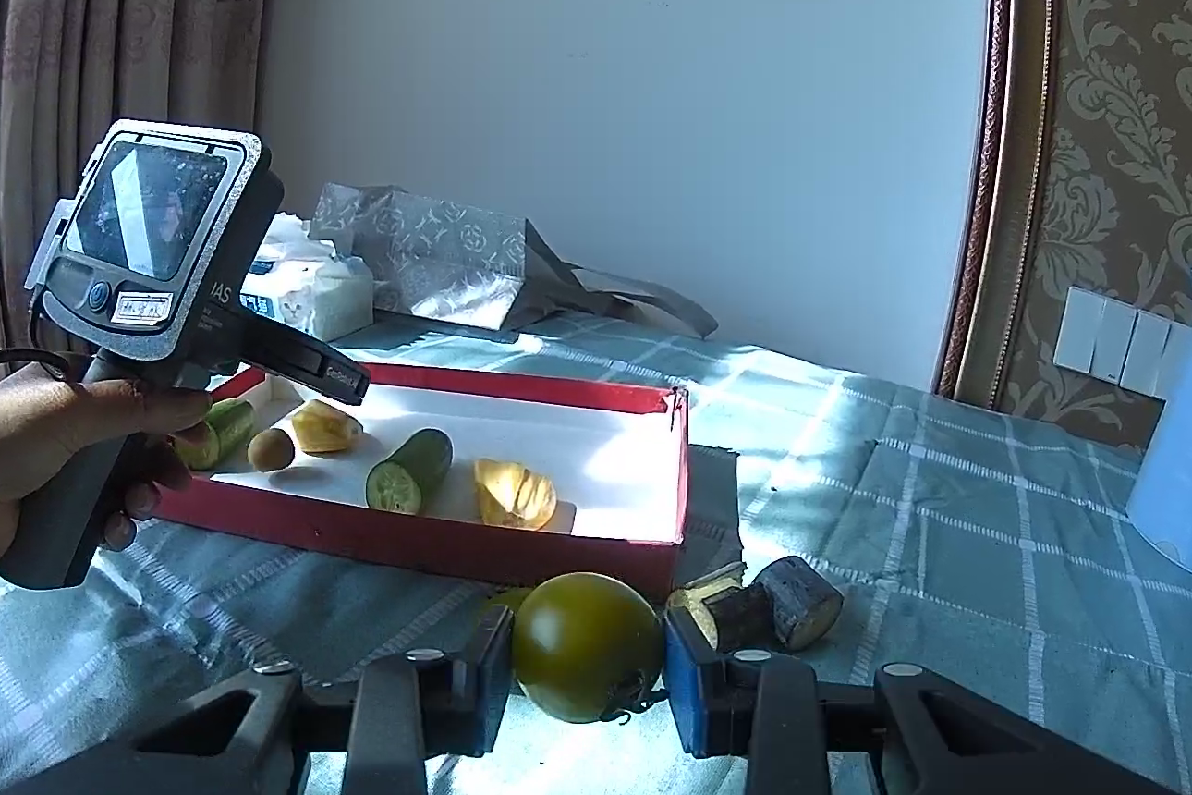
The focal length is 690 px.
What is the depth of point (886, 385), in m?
0.664
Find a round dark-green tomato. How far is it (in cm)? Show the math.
Location: (589, 644)
Edge pixels: (581, 723), (594, 573)
Apparent size = √((594 − 581)² + (723 − 573)²) = 151 px
Actual size ≈ 2.9 cm
Distance = focal length × actual size / apparent size = 690 × 2.9 / 151 = 13.3 cm
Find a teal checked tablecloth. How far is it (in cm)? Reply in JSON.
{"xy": [1009, 599], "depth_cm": 33.3}
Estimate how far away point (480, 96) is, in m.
0.940
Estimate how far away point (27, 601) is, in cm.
25.7
